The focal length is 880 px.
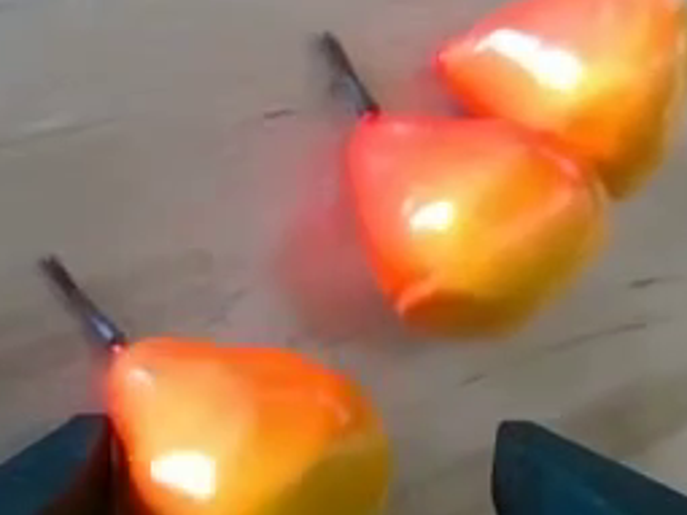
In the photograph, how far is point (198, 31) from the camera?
0.122 meters

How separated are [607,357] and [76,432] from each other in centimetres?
9.2

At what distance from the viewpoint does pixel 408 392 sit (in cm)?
12.9

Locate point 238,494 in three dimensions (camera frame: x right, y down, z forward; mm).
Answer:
(-11, 25, 89)

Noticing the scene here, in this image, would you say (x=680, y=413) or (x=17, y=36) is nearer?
(x=17, y=36)

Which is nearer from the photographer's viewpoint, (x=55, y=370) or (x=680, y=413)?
(x=55, y=370)

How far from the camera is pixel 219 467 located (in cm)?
9.0

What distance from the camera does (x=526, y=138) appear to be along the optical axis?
0.118 m

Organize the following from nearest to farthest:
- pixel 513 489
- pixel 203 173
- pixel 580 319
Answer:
pixel 513 489, pixel 203 173, pixel 580 319

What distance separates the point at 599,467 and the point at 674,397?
0.072 metres

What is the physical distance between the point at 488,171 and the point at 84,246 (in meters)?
0.052

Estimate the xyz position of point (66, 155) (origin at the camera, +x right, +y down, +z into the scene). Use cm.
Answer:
(-3.6, -1.3, 11.0)

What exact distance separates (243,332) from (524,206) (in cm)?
4.0

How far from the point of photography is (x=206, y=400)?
0.095 metres

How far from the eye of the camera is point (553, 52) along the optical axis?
12.6 cm

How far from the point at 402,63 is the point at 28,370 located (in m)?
0.073

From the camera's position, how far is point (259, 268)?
12.1cm

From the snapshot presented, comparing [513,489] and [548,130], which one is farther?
[548,130]

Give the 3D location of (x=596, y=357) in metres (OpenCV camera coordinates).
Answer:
(0.040, 0.016, 0.148)

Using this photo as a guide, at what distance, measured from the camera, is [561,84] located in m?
0.124

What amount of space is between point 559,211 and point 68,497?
68 mm

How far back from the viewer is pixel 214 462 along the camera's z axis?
0.091 metres

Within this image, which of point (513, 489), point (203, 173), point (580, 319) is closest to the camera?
point (513, 489)
